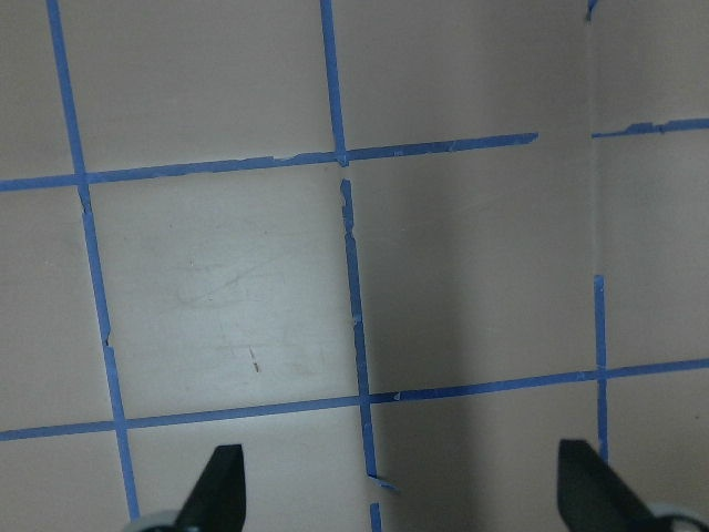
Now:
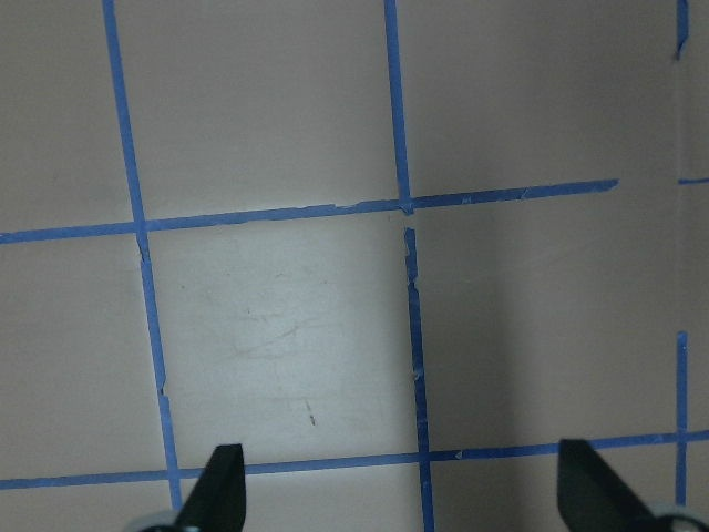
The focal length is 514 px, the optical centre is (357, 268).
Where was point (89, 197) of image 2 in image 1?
[29, 150]
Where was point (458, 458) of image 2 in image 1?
[396, 399]
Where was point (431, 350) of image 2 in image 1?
[369, 297]
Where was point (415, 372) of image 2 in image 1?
[354, 318]
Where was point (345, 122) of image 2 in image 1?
[281, 77]
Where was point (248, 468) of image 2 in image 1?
[196, 417]
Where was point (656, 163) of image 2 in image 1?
[572, 117]
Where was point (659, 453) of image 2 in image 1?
[581, 390]
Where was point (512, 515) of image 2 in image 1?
[448, 453]
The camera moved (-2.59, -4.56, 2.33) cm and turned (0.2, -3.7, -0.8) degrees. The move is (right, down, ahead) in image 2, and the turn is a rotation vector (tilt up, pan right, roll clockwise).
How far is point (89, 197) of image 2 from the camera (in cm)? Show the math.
In image 1: (29, 150)
Lens distortion: small
Corrected for the turn = (29, 150) rotated by (-0.2, 3.7, 0.8) degrees = (76, 152)
Parallax in y = 152 − 197 = -45 px
Pixels from centre = 152 − 268 = -116 px
Depth = (focal length × move down − pixels from centre × move ahead) / parallax = (514 × (-4.56) − (-116) × 2.33) / (-45) = (-2343.84 − (-270.28)) / (-45) = -2073.56 / (-45) = 46.1 cm
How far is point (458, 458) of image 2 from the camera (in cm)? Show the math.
In image 1: (396, 399)
Lens distortion: small
Corrected for the turn = (396, 399) rotated by (-0.2, 3.7, 0.8) degrees = (428, 403)
Parallax in y = 403 − 458 = -55 px
Pixels from centre = 403 − 268 = 135 px
Depth = (focal length × move down − pixels from centre × move ahead) / parallax = (514 × (-4.56) − 135 × 2.33) / (-55) = (-2343.84 − 314.55) / (-55) = -2658.39 / (-55) = 48.3 cm
